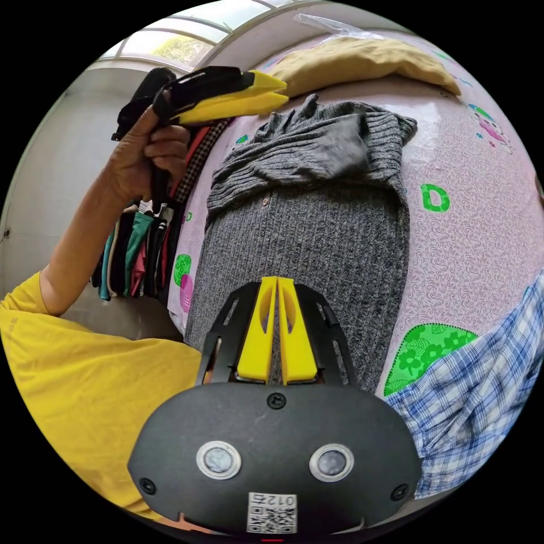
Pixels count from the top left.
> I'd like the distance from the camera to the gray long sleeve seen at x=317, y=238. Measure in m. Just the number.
0.247
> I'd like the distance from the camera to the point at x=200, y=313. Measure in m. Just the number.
0.468
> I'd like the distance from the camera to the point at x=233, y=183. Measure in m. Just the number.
0.377
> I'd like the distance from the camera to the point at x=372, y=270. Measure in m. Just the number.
0.190
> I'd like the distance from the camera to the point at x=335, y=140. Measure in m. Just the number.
0.206
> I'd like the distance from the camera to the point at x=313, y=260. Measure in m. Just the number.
0.250
